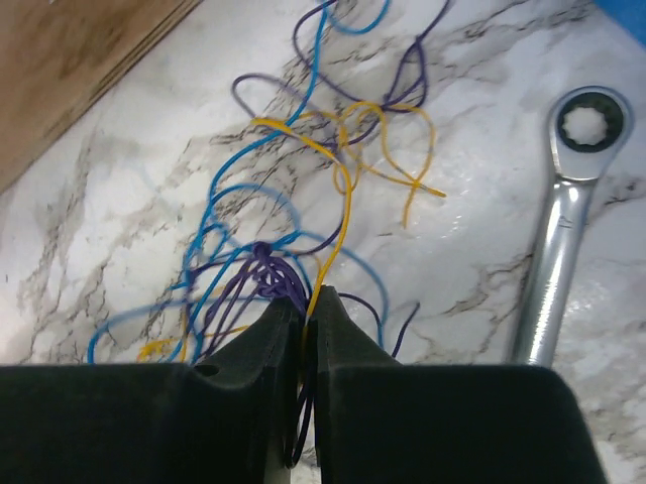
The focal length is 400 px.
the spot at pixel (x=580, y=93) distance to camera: 17.0 cm.
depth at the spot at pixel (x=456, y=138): 19.2 cm.
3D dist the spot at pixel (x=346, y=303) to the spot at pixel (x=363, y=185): 6.2 cm.
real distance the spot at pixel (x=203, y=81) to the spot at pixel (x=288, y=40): 5.5 cm.
